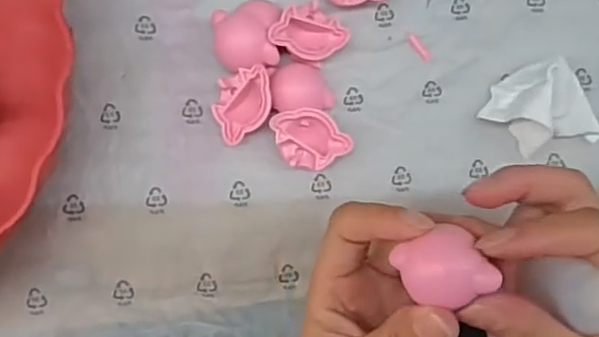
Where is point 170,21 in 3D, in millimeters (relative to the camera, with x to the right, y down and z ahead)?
(-60, -71, 321)

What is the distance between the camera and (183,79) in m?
0.316

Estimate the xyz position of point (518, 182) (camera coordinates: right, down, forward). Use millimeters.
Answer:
(78, 5, 217)

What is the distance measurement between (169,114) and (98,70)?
3.9 cm

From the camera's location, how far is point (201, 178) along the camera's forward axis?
1.007 feet

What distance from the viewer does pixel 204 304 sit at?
30.6 centimetres

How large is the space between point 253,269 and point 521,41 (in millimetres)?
172

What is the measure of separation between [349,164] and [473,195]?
94 mm

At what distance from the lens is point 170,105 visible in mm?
314

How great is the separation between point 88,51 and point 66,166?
5.6 cm

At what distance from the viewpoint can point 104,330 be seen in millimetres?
307

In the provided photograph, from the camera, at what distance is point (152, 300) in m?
0.308

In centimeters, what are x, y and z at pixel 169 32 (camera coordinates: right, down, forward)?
(-6.1, -6.6, 32.1)

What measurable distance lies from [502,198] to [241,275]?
0.138 metres

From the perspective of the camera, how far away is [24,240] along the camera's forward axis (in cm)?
31.0

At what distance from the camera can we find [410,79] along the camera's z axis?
30.9cm

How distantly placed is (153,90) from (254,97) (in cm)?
5.0

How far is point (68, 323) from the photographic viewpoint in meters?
0.306
